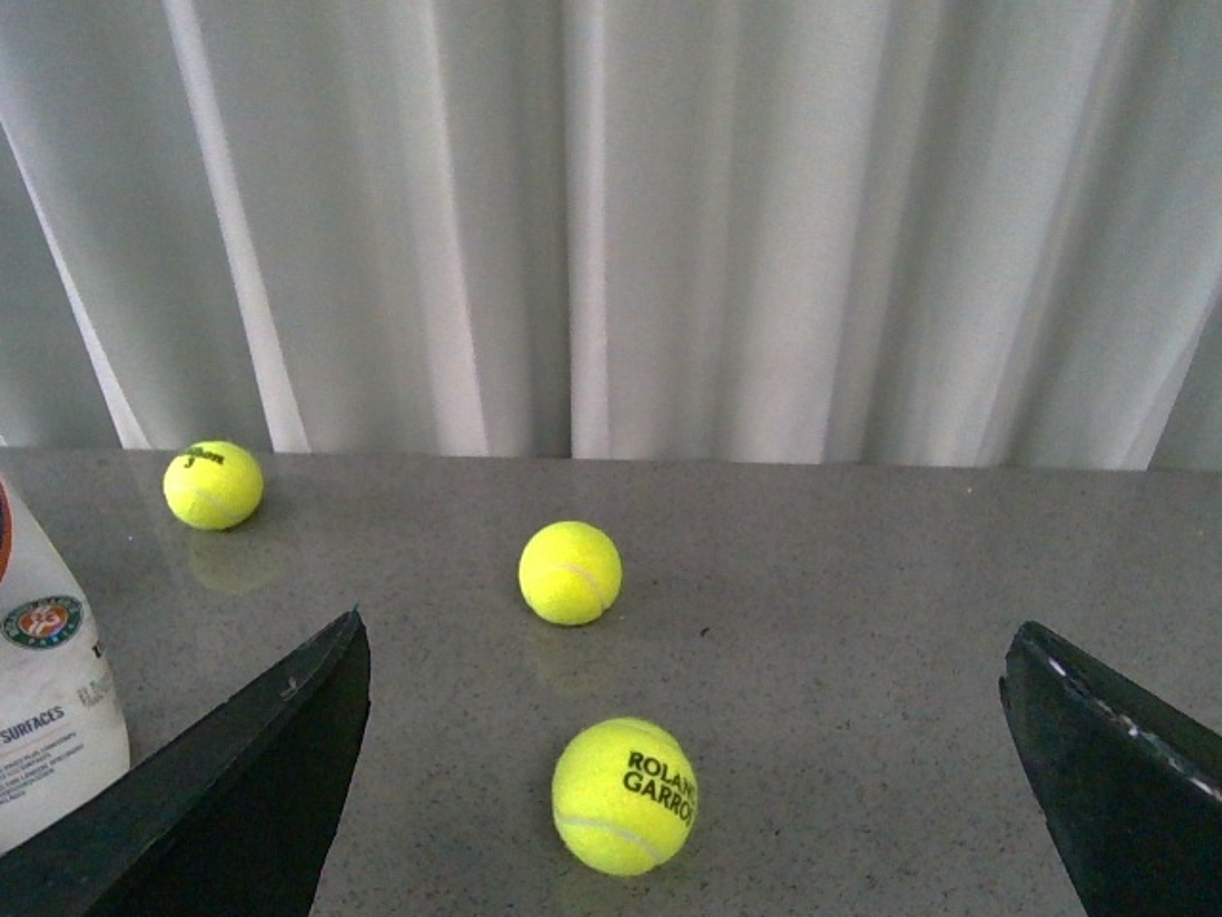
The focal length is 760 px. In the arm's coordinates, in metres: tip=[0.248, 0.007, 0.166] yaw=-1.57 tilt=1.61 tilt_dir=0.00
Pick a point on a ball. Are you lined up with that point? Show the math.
Ball: pixel (625, 797)
Spot straight below the gripper: below the image
Offset right in the image ≈ -0.008 m
Offset up in the image ≈ 0.147 m
Image right, in the arm's axes = (cos(yaw), sin(yaw)) = (cos(-1.57), sin(-1.57)) = (0.001, -1.000)
Image up, in the arm's axes = (-sin(yaw), cos(yaw)) = (1.000, 0.001)
Move = offset right · image right + offset up · image up = -0.008 · (0.001, -1.000) + 0.147 · (1.000, 0.001) = (0.147, 0.008) m
Goal = tip + move = (0.248, 0.007) + (0.147, 0.008) = (0.395, 0.015) m
Length of the move = √(0.147² + 0.008²) = 0.147 m
Lined up (within 0.02 m)? 0.147 ≥ 0.02, so no
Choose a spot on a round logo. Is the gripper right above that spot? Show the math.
Round logo: pixel (44, 621)
Spot straight below the gripper: below the image
Offset right in the image ≈ -0.255 m
Offset up in the image ≈ 0.177 m
Image right, in the arm's axes = (cos(yaw), sin(yaw)) = (cos(-1.57), sin(-1.57)) = (0.001, -1.000)
Image up, in the arm's axes = (-sin(yaw), cos(yaw)) = (1.000, 0.001)
Move = offset right · image right + offset up · image up = -0.255 · (0.001, -1.000) + 0.177 · (1.000, 0.001) = (0.177, 0.255) m
Goal = tip + move = (0.248, 0.007) + (0.177, 0.255) = (0.425, 0.262) m
Length of the move = √(0.177² + 0.255²) = 0.310 m
Lined up (within 0.02 m)? 0.310 ≥ 0.02, so no
